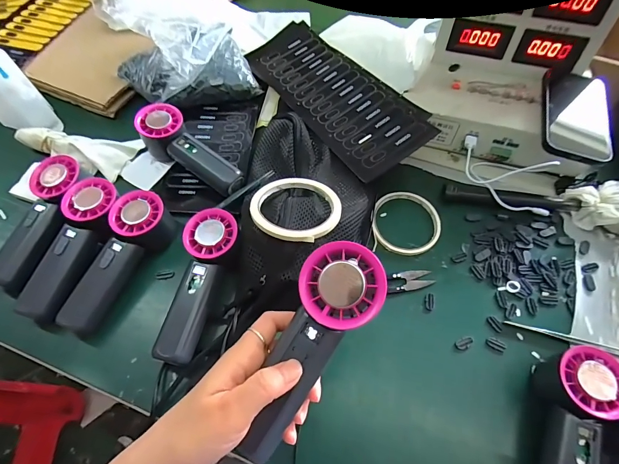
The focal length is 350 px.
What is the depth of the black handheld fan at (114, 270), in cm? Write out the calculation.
Opposite edges: (162, 200), (56, 323)
True size ≈ 17.8 cm
Apparent size = √((162 − 56)² + (323 − 200)²) = 162 px
Distance = focal length × true size ÷ apparent size = 350 × 17.8 ÷ 162 = 38.5 cm
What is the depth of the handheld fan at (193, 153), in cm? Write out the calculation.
Opposite edges: (141, 108), (229, 194)
True size ≈ 15.8 cm
Apparent size = √((229 − 141)² + (194 − 108)²) = 123 px
Distance = focal length × true size ÷ apparent size = 350 × 15.8 ÷ 123 = 45.0 cm
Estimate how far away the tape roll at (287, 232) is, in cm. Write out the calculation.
Opposite edges: (248, 210), (342, 210)
True size ≈ 10.0 cm
Apparent size = 342 − 248 = 94 px
Distance = focal length × true size ÷ apparent size = 350 × 10.0 ÷ 94 = 37.2 cm
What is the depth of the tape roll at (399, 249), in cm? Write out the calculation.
Opposite edges: (371, 223), (441, 223)
True size ≈ 8.6 cm
Apparent size = 441 − 371 = 70 px
Distance = focal length × true size ÷ apparent size = 350 × 8.6 ÷ 70 = 43.0 cm
